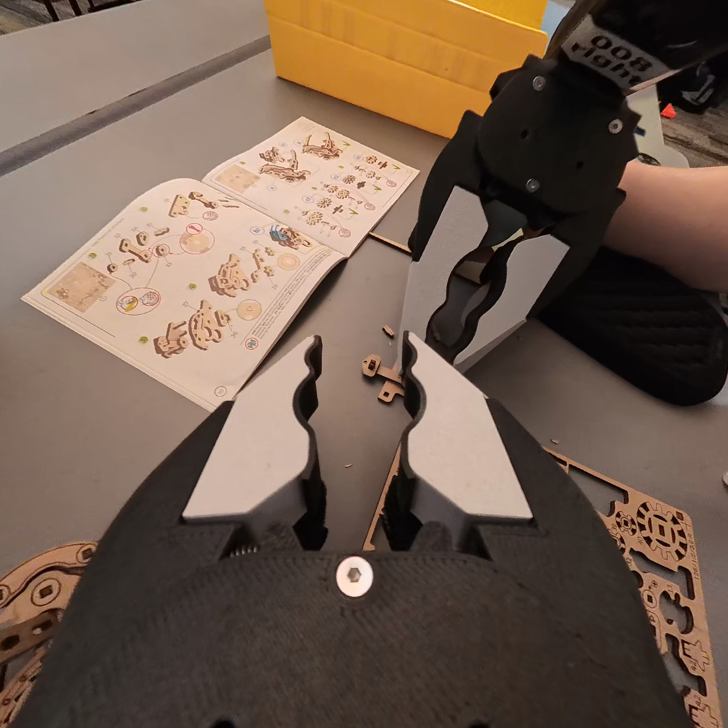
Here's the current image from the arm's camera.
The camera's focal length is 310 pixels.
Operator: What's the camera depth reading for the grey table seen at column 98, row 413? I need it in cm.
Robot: 15.9 centimetres.
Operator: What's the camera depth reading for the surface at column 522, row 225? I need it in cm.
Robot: 17.2 centimetres.
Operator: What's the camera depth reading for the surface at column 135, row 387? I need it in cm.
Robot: 16.9 centimetres.
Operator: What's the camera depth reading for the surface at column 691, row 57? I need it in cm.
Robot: 9.9 centimetres.
